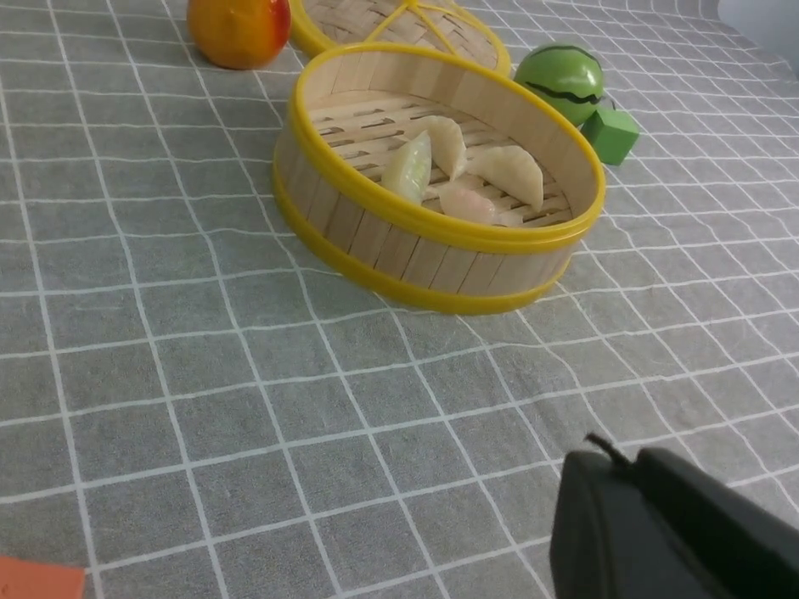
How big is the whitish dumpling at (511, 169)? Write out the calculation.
True size ≈ 5.0 cm
Edge pixels: (482, 153), (543, 187)
Size in pixels = √((543 − 482)² + (187 − 153)²) = 70 px
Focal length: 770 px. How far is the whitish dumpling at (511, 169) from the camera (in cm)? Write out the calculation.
Depth = focal length × true size ÷ size in pixels = 770 × 5.0 ÷ 70 = 55.0 cm
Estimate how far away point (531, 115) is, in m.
0.578
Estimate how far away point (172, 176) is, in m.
0.523
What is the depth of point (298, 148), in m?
0.481
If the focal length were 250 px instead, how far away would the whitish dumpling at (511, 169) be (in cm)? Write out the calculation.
Depth = focal length × true size ÷ size in pixels = 250 × 5.0 ÷ 70 = 17.9 cm
